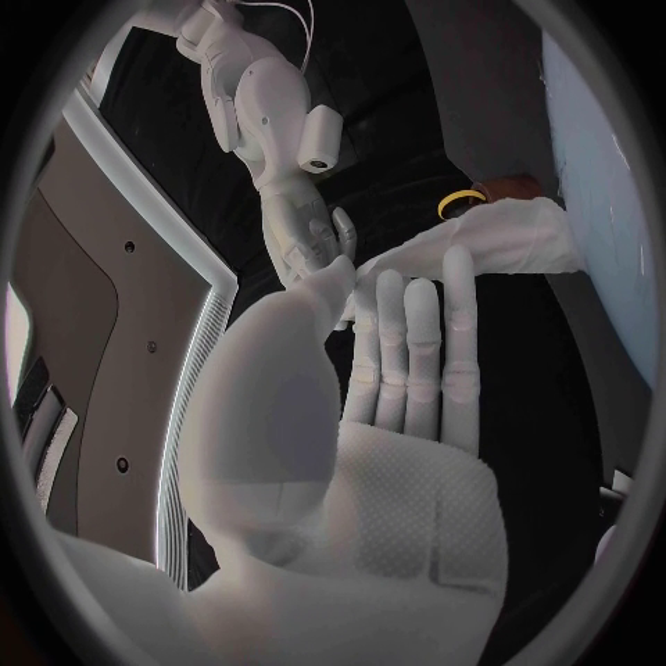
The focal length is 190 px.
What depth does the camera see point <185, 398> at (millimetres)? 1062 millimetres
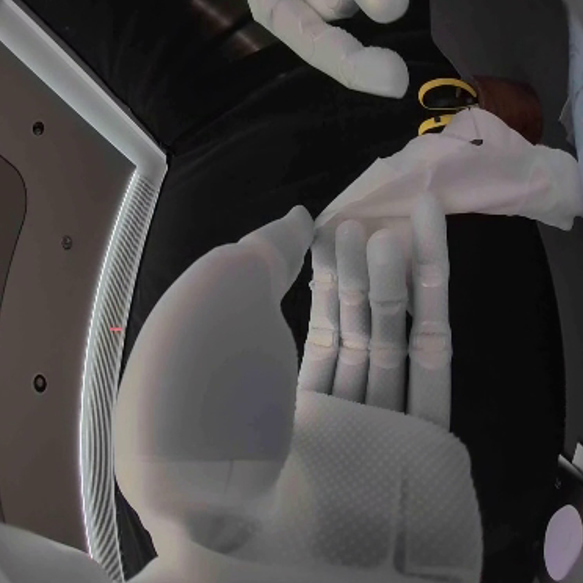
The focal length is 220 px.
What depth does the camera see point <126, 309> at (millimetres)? 1150 millimetres
